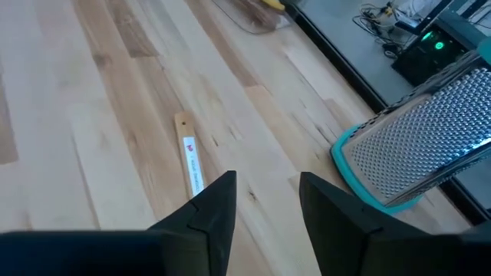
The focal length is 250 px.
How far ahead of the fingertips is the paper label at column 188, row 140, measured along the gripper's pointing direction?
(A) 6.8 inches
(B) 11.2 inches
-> A
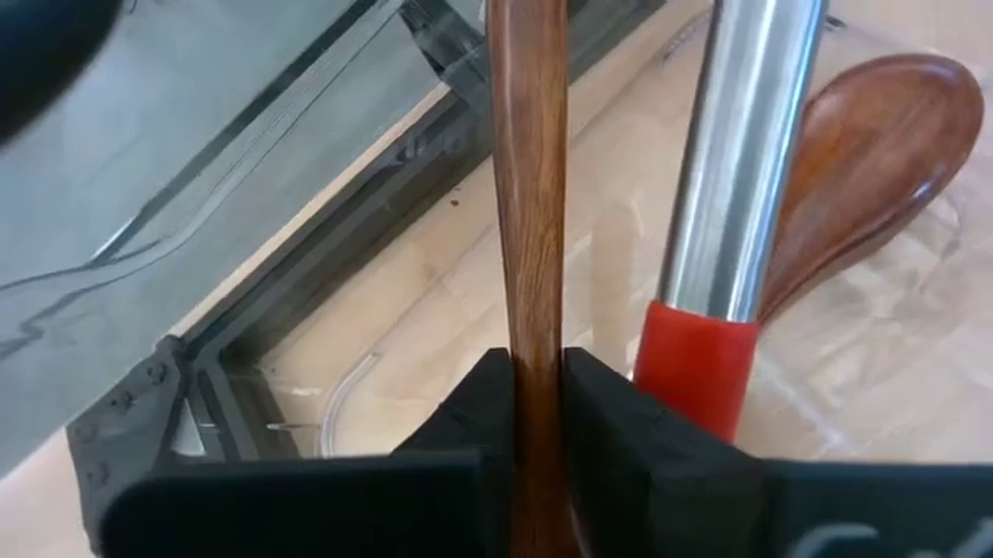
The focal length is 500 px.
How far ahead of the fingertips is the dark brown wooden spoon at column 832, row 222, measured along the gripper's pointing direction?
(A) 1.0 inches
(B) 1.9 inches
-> A
